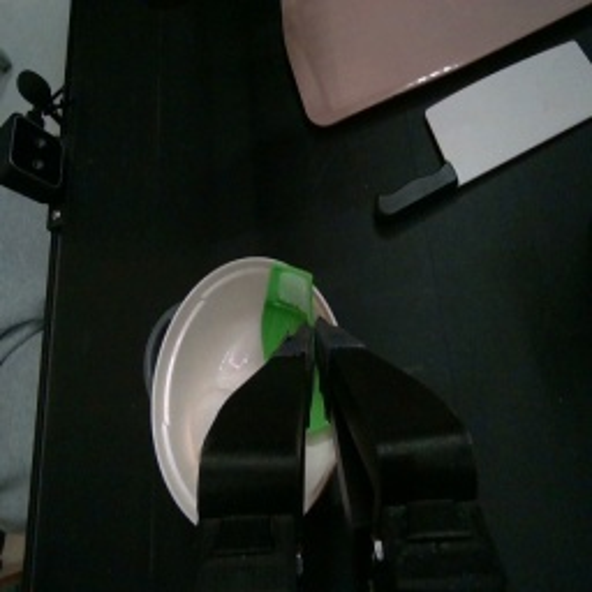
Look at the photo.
- From where the camera is, is the cleaver seen at (496, 128) the more distant one compared to the spot at pixel (507, 498)?
= Yes.
- From where the camera is, is the spot at pixel (253, 47) the more distant one compared to the board seen at (417, 49)?
= Yes.
- From where the camera is, is the spot at pixel (417, 121) the more distant one compared to the spot at pixel (551, 202)?
= Yes.
